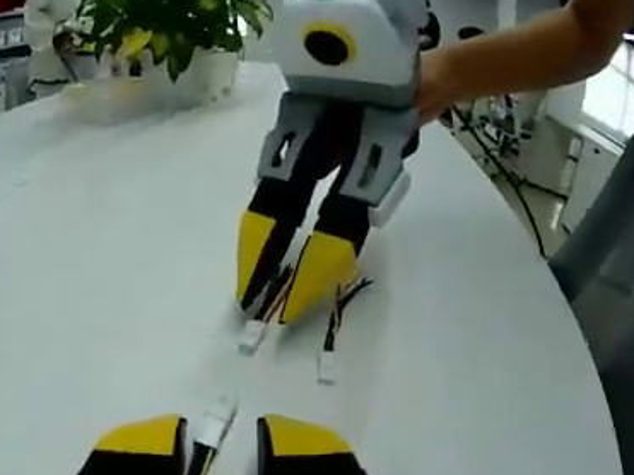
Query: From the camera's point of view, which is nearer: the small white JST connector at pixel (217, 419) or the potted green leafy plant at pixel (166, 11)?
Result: the small white JST connector
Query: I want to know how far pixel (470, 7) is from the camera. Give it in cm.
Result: approx. 422.1cm
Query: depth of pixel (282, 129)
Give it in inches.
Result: approx. 8.2in
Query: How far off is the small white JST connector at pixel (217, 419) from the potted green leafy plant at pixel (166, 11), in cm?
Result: approx. 63.6cm
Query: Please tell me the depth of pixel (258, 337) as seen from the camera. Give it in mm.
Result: approx. 184mm
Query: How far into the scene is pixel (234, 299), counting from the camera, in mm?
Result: approx. 208mm
